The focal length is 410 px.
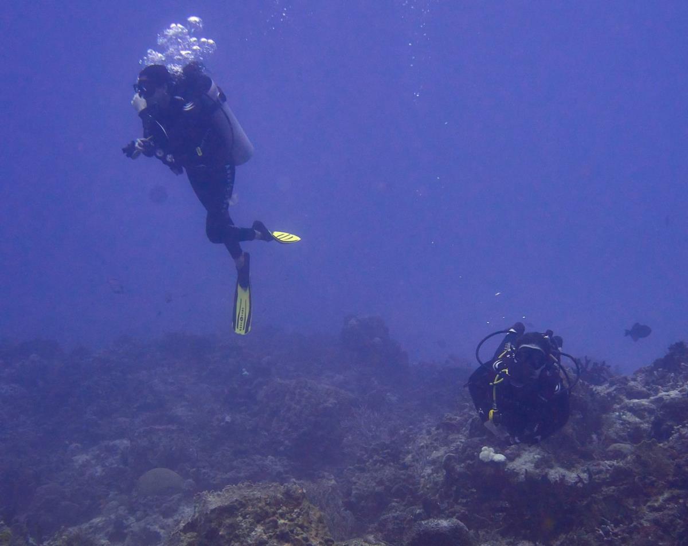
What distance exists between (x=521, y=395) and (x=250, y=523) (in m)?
3.52

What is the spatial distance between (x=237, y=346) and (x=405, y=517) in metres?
15.6

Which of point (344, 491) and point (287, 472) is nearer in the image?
point (344, 491)

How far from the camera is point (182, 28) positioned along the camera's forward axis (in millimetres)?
12039

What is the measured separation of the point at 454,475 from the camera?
602 centimetres

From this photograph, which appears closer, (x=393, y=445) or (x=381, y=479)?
(x=381, y=479)

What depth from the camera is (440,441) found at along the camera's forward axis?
834cm

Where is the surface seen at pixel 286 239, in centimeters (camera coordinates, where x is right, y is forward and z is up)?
(-116, 817, 68)

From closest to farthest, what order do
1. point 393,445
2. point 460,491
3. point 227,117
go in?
point 460,491 → point 227,117 → point 393,445

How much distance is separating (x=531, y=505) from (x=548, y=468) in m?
0.60

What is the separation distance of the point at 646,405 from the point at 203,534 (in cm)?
761

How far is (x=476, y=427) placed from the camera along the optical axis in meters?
7.25

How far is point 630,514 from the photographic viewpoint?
4.46 meters

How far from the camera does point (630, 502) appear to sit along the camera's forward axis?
15.1 feet

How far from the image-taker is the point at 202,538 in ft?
11.6

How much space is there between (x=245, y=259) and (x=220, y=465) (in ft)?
18.7

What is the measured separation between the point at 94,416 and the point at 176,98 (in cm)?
1269

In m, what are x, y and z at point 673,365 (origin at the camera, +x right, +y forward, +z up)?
(8.36, 10.34, -2.34)

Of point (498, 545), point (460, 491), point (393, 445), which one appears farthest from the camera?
point (393, 445)

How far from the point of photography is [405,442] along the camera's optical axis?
31.3ft

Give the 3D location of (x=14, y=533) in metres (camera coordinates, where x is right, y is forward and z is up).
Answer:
(-5.46, 6.75, -4.31)

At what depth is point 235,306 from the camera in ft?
26.1

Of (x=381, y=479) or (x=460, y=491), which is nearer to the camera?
(x=460, y=491)
